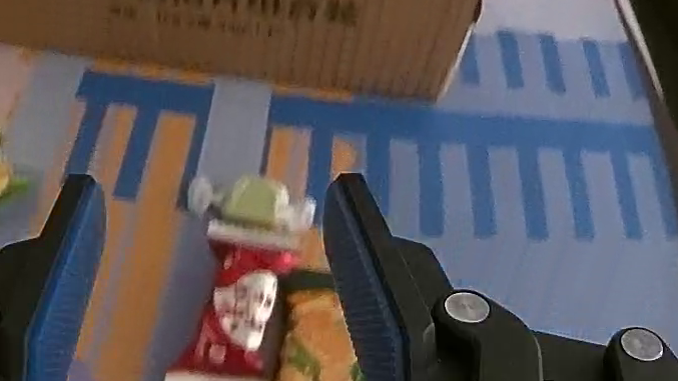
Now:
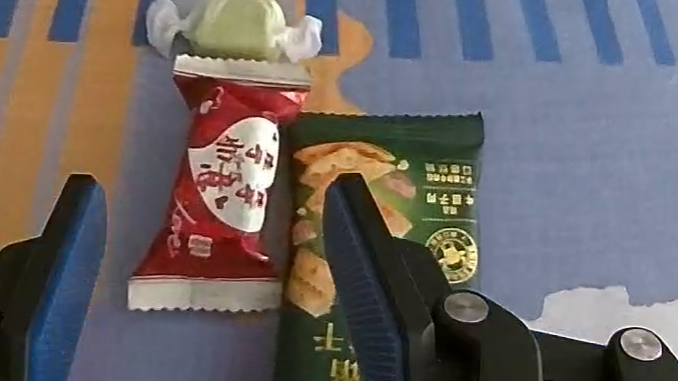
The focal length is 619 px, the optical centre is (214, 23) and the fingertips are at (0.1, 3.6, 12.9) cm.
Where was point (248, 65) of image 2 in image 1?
[260, 232]
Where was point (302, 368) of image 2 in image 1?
out of view
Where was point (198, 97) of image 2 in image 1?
[223, 254]
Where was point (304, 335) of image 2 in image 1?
out of view
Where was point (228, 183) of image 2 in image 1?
[240, 314]
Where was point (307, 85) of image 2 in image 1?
[300, 250]
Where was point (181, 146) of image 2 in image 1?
[208, 286]
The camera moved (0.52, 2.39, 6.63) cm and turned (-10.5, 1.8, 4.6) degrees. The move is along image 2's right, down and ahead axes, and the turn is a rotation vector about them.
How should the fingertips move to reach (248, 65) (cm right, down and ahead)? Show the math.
Match in image 1: (260, 232)
Lens distortion: too large to triangulate
Depth ≈ 15.6 cm
Right of the camera = (x - centre x) × depth / focal length = (248 - 214) × 15.6 / 619 = 0.9 cm
Down from the camera = (y - centre y) × depth / focal length = (65 - 23) × 15.6 / 619 = 1.1 cm
From the fingertips = (right, down, depth) - fingertips = (0.9, 1.1, 15.6) - (0.1, 3.6, 12.9) = (0.8, -2.5, 2.7) cm
Would the fingertips close on that exact spot? no
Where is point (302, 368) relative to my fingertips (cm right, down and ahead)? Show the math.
Match in image 1: out of view, so can't triangulate
Depth ≈ 11.8 cm
Right of the camera ≈ 1.9 cm
Down from the camera ≈ 7.5 cm
From the fingertips = (right, down, depth) - fingertips = (1.9, 7.5, 11.8) - (0.1, 3.6, 12.9) = (1.8, 3.9, -1.1) cm
Would the fingertips close on that exact spot? no
